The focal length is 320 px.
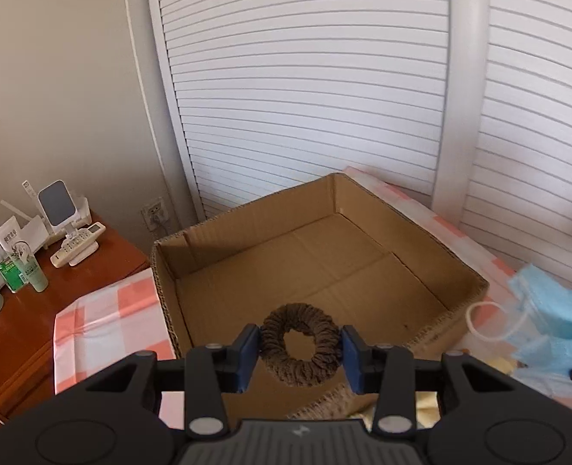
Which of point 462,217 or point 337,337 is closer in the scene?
point 337,337

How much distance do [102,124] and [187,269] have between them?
2.019 ft

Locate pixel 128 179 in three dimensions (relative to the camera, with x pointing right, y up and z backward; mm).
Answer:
(-457, 160, -847)

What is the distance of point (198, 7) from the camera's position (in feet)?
1.857

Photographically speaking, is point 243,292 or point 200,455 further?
point 243,292

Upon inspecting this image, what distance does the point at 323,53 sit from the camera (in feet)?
1.546

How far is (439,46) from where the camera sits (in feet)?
1.138

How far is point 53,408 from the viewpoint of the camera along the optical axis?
0.164ft

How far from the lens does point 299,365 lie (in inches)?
5.09

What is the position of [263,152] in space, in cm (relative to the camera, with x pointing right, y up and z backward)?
(-5.0, 17.9, -70.0)

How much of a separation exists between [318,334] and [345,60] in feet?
1.506

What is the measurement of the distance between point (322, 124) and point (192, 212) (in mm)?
632

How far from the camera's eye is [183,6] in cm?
59.0

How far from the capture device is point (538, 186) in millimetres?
323

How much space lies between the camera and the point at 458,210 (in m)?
0.426

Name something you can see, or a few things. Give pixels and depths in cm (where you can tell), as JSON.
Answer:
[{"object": "wooden nightstand", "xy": [46, 294], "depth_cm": 46.7}, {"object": "brown knitted scrunchie", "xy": [300, 345]}, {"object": "open cardboard box", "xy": [390, 276], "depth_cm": 32.4}]

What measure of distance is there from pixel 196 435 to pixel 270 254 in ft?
1.099

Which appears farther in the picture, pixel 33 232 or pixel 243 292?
pixel 33 232
